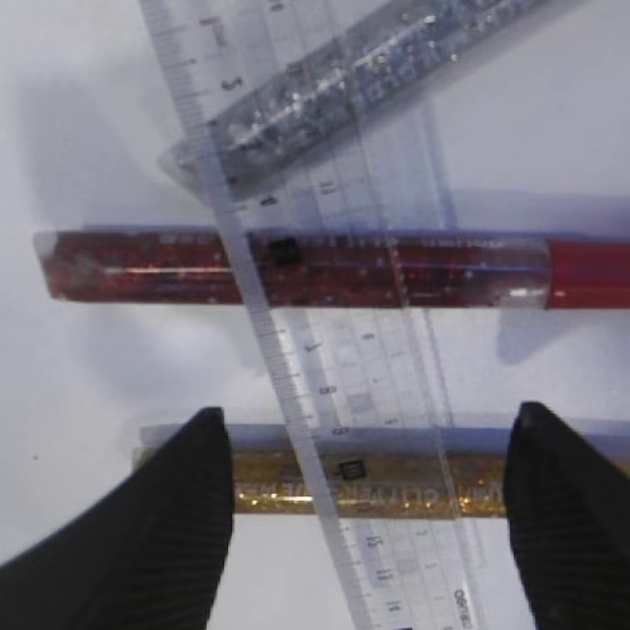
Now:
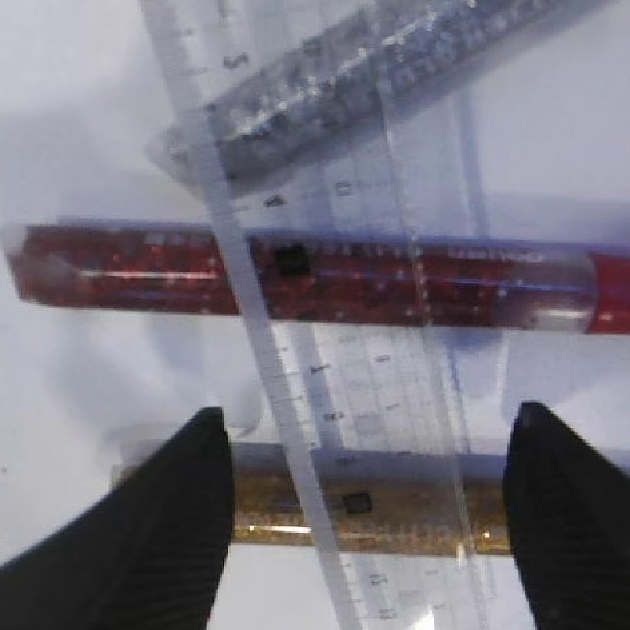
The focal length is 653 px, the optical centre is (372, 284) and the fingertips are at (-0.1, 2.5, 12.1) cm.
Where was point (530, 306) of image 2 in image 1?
[494, 286]
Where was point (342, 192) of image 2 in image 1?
[325, 191]
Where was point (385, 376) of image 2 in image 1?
[371, 351]
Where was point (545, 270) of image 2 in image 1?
[505, 254]
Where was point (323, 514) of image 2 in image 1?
[322, 482]
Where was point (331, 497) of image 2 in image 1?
[329, 465]
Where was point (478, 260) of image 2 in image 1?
[447, 248]
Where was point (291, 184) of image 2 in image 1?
[282, 186]
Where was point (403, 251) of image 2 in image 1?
[382, 242]
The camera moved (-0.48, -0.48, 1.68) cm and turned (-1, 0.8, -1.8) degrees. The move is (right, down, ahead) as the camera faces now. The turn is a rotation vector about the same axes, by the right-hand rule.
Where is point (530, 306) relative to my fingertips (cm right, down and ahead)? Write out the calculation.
Same point in image 1: (494, 286)
Lens distortion: small
With the camera's turn undone = (494, 286) rotated by (1, -0.8, 1.8) degrees = (485, 278)
Shift in x = 485 − 530 = -45 px
Pixels from centre = 485 − 372 = 113 px
Depth = (focal length × move right − pixels from centre × move ahead) ÷ shift = (653 × (-0.48) − 113 × 1.68) ÷ (-45) = (-313.44 − 189.84) ÷ (-45) = -503.28 ÷ (-45) = 11.2 cm
Right of the camera = (x − centre x) × depth ÷ focal length = (530 − 372) × 11.2 ÷ 653 = 2.7 cm
Down from the camera = (y − centre y) × depth ÷ focal length = (306 − 284) × 11.2 ÷ 653 = 0.4 cm
Offset = (right, down, depth) − fingertips = (2.7, 0.4, 11.2) − (-0.1, 2.5, 12.1) = (2.8, -2.1, -0.9) cm
Between the fingers? no
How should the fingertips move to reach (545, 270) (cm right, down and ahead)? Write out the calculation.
Same point in image 1: (505, 254)
Lens distortion: small
With the camera's turn undone = (505, 254) rotated by (1, -0.8, 1.8) degrees = (497, 247)
Shift in x = 497 − 545 = -48 px
Pixels from centre = 497 − 372 = 125 px
Depth = (focal length × move right − pixels from centre × move ahead) ÷ shift = (653 × (-0.48) − 125 × 1.68) ÷ (-48) = (-313.44 − 210) ÷ (-48) = -523.44 ÷ (-48) = 10.9 cm
Right of the camera = (x − centre x) × depth ÷ focal length = (545 − 372) × 10.9 ÷ 653 = 2.9 cm
Down from the camera = (y − centre y) × depth ÷ focal length = (270 − 284) × 10.9 ÷ 653 = -0.2 cm
Offset = (right, down, depth) − fingertips = (2.9, -0.2, 10.9) − (-0.1, 2.5, 12.1) = (3.0, -2.7, -1.2) cm
Between the fingers? no
